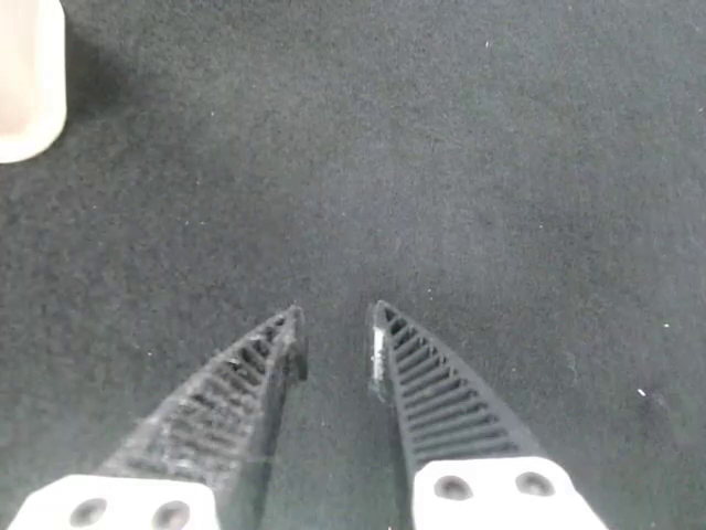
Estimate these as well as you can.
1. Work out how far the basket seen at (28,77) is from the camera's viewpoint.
It's 0.158 metres away.
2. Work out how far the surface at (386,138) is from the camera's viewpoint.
It's 0.192 metres away.
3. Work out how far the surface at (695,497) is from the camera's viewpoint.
It's 0.180 metres away.
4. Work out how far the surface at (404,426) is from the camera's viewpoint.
It's 0.094 metres away.
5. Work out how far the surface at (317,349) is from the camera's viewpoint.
It's 0.169 metres away.
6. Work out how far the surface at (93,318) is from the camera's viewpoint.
It's 0.159 metres away.
